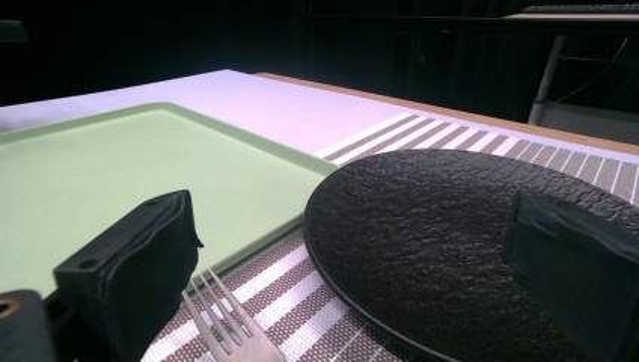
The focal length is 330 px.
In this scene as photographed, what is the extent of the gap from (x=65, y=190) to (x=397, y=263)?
28.3 centimetres

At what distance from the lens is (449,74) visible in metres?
1.869

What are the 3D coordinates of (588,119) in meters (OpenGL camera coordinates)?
(1.086, 0.245, -1.309)

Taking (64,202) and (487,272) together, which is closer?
(487,272)

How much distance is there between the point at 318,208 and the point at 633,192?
25.6 cm

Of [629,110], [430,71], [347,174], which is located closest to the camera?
[347,174]

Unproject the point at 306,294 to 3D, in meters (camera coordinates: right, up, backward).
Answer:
(-0.007, -0.063, -0.180)

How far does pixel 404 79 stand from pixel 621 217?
175.8 cm

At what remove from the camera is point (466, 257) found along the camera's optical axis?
18.9 centimetres

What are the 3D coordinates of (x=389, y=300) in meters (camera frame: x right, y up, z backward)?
(0.033, -0.056, -0.153)

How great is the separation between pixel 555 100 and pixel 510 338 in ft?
5.972

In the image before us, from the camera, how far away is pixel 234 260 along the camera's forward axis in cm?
19.1

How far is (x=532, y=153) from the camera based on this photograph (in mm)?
332

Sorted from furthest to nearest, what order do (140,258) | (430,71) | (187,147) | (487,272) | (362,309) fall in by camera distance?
(430,71)
(187,147)
(487,272)
(362,309)
(140,258)

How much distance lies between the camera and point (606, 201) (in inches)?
8.29

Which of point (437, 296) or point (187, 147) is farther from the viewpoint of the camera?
point (187, 147)

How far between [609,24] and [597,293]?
1.193 metres

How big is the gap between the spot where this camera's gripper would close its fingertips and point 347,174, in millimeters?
145

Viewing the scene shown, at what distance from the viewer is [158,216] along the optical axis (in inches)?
3.01

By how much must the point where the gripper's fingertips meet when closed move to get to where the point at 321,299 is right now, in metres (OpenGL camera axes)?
(-0.007, -0.057, -0.064)

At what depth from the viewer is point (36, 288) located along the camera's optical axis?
185mm

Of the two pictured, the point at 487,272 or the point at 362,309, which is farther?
the point at 487,272

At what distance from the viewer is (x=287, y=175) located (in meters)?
0.295

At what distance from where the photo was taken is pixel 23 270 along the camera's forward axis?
19.7 centimetres

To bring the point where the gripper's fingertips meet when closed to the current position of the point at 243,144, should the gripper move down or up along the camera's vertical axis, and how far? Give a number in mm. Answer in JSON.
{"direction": "up", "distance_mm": 47}

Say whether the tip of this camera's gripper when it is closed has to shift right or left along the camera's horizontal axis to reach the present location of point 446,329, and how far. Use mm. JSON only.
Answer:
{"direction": "right", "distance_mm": 46}

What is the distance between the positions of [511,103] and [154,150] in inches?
74.37
